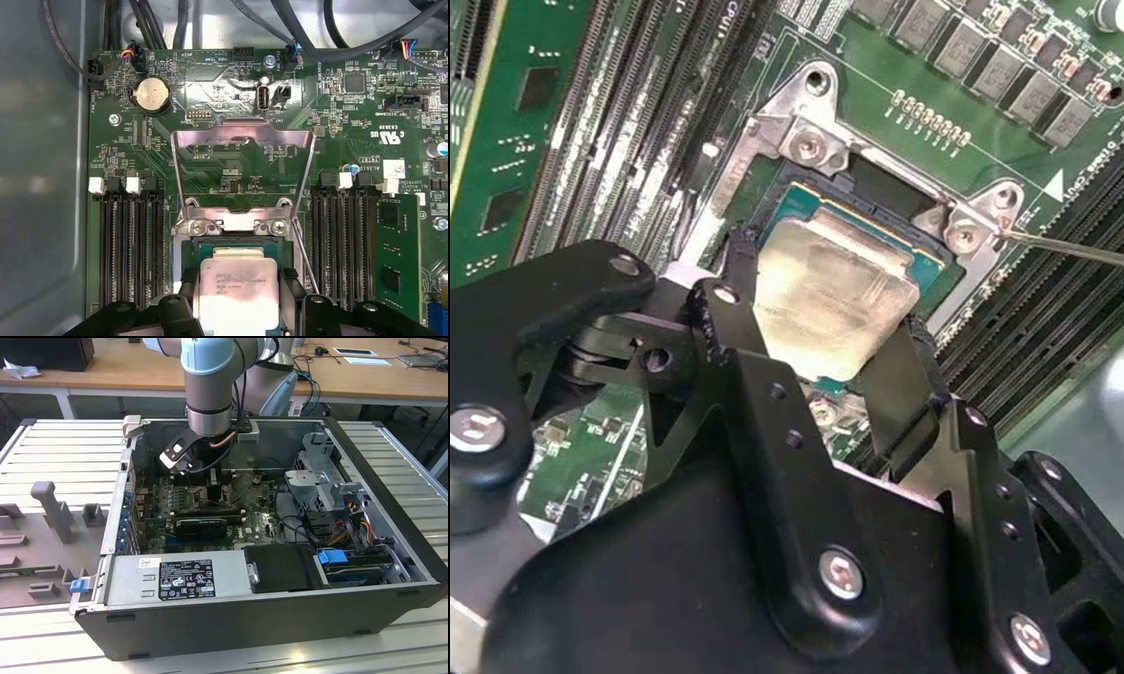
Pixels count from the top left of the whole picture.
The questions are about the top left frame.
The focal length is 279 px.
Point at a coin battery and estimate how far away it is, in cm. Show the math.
Pixel: (152, 95)
Edges: (141, 80), (162, 113)
Size in pixels = sqrt((162 - 141)^2 + (113 - 80)^2) = 39 px
Real size ≈ 2.3 cm
Depth = focal length * real size / size in pixels = 279 * 2.3 / 39 = 16.5 cm
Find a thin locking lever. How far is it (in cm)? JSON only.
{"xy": [306, 261], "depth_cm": 16.1}
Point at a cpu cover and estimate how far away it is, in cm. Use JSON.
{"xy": [241, 132], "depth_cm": 16.6}
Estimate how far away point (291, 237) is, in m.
0.162
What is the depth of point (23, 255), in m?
0.117
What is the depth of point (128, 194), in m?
0.159
